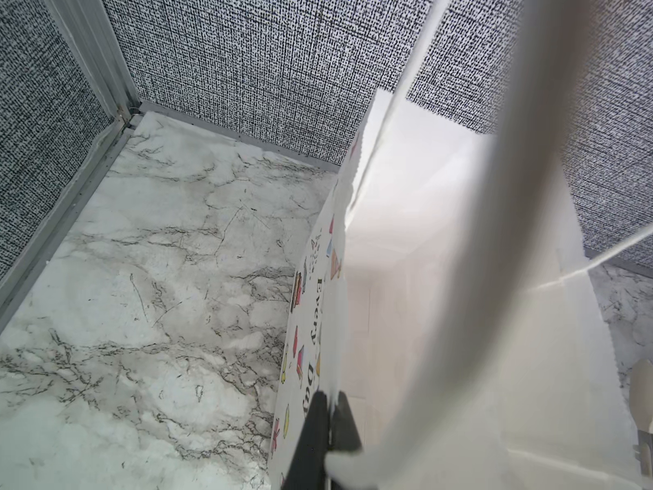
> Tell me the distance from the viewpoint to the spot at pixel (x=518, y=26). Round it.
roughly 12 inches
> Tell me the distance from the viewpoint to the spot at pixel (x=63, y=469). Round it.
roughly 10 inches
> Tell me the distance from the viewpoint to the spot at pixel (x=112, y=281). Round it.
roughly 13 inches
